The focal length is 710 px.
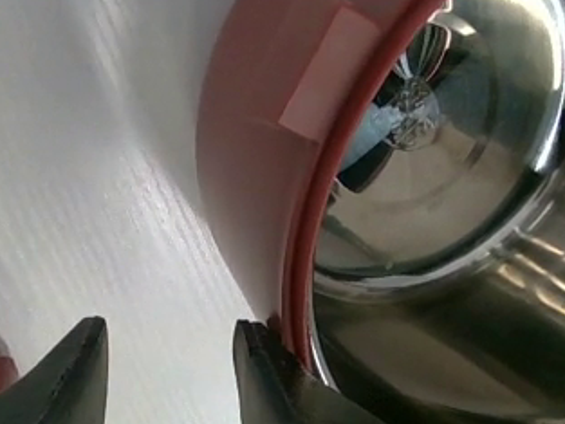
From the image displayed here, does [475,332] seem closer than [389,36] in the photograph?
No

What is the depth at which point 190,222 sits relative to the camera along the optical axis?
8.49 inches

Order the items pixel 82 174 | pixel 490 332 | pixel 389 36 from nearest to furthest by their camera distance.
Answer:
1. pixel 389 36
2. pixel 82 174
3. pixel 490 332

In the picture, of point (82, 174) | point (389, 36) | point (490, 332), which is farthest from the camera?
point (490, 332)

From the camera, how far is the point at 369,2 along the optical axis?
0.380 feet

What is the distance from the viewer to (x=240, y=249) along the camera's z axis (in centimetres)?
15.6

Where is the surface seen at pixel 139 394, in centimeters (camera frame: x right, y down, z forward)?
(-4.9, 6.3, 23.6)

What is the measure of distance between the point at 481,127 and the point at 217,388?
0.123m

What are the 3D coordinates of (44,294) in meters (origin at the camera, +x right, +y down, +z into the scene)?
(-0.073, 0.026, 0.208)

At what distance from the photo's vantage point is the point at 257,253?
0.138 m

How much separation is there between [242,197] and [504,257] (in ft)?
0.395

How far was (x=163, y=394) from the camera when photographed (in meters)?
0.239

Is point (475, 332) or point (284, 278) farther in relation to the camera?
point (475, 332)

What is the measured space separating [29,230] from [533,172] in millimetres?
158

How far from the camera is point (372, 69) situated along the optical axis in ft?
0.361

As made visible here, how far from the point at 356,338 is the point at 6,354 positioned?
4.28 inches

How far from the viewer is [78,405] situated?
0.105 meters

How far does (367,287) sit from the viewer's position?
9.15 inches

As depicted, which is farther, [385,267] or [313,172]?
[385,267]

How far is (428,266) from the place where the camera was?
0.238 m

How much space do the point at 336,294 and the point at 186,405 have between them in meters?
0.068

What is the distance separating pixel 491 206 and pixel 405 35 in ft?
0.455

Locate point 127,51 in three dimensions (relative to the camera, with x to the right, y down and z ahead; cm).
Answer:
(-4.2, -4.3, 18.8)
